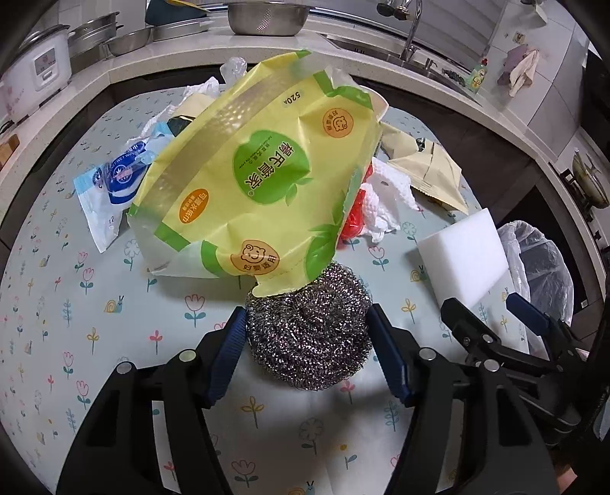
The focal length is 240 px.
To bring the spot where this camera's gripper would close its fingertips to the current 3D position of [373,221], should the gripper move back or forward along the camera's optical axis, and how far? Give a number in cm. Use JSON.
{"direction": "forward", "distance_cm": 7.0}

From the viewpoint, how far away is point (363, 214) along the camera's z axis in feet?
0.667

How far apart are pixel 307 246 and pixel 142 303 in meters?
0.136

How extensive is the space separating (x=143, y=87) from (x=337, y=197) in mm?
575

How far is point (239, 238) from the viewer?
102 mm

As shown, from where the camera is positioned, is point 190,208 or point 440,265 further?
point 440,265

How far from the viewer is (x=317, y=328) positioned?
10.4cm

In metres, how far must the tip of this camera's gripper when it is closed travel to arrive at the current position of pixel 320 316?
0.025

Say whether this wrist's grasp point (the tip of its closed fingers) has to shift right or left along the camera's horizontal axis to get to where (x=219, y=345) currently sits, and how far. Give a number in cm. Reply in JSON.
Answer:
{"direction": "left", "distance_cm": 3.4}

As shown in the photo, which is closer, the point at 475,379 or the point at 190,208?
the point at 475,379

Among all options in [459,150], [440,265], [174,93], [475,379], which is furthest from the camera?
[459,150]

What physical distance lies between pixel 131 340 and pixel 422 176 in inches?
12.55

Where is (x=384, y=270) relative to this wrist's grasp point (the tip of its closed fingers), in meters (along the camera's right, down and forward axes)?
(0.067, -0.015, 0.060)

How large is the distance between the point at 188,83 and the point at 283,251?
1.718ft

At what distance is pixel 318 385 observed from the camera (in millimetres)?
101

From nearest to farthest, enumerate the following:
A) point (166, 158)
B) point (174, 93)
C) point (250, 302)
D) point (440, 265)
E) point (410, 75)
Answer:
1. point (166, 158)
2. point (250, 302)
3. point (440, 265)
4. point (174, 93)
5. point (410, 75)

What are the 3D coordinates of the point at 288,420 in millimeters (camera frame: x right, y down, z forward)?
(-12, 111, 120)

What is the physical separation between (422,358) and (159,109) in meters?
0.466

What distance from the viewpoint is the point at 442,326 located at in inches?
6.68

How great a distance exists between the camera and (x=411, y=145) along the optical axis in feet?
0.812

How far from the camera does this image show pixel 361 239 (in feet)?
0.668

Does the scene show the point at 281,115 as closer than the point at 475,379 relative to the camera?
No

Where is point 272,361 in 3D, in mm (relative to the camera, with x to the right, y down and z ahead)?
(-15, 53, 99)

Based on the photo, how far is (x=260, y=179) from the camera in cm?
10.9

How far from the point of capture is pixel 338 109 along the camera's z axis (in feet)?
0.346

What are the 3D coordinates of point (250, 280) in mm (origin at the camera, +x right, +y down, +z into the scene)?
(-41, 24, 169)

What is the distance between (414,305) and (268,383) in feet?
0.422
